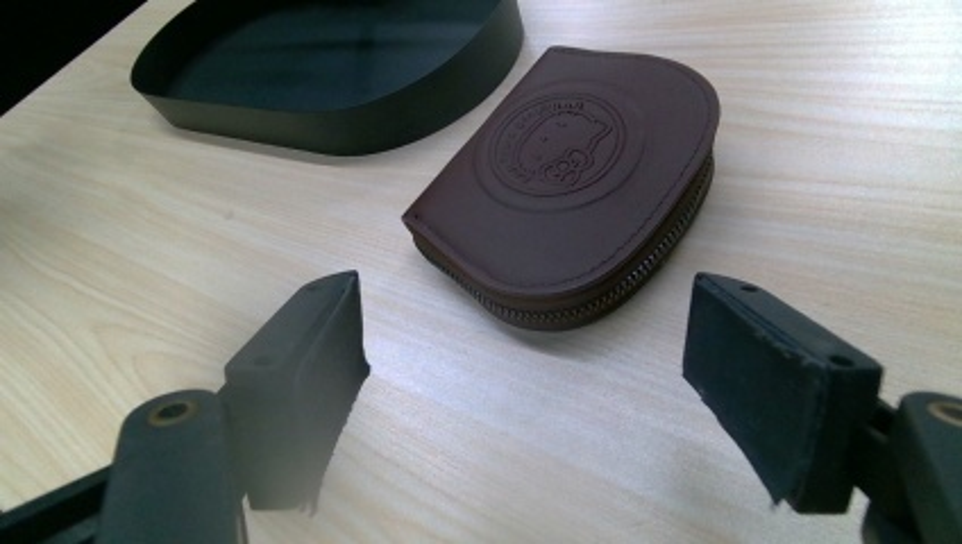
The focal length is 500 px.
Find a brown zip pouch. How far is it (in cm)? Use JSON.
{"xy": [550, 218], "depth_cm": 15.8}
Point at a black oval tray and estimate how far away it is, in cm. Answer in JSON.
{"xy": [334, 75], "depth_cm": 30.8}
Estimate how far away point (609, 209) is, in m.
0.153
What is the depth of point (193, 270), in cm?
24.3
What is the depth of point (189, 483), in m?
0.051
